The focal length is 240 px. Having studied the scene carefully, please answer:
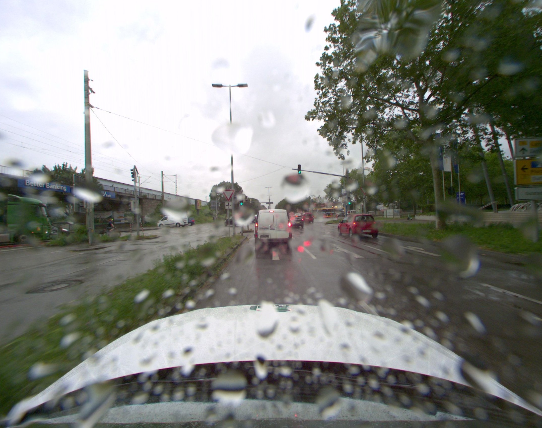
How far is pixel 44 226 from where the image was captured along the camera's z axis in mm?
19518

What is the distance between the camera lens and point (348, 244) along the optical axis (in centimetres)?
1171

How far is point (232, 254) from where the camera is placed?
925cm

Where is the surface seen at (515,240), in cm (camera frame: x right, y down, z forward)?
(914, 97, 930)

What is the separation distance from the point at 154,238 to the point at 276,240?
46.1ft

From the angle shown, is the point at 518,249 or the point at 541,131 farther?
the point at 541,131

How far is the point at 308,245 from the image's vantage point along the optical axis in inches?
455

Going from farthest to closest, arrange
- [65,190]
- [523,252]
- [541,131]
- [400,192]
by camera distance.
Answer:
[400,192] > [65,190] > [541,131] > [523,252]

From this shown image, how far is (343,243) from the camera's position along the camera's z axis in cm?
1248

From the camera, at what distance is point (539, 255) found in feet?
23.6

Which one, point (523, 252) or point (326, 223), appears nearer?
point (523, 252)

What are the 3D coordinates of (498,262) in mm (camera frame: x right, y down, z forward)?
(6595, 1403, 7211)

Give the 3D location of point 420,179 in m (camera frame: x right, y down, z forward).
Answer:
(24.82, -5.70, 41.02)

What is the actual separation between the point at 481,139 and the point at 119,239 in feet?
81.0

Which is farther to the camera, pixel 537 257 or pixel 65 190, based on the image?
pixel 65 190

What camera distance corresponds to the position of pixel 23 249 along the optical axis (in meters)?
15.7

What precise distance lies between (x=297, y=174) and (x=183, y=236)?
11.5 m

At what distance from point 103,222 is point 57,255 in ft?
133

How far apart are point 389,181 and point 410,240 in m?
37.5

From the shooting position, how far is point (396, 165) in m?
49.0

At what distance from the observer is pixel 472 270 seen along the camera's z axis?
636 cm

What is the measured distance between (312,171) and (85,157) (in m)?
18.8

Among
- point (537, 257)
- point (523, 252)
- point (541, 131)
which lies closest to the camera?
point (537, 257)
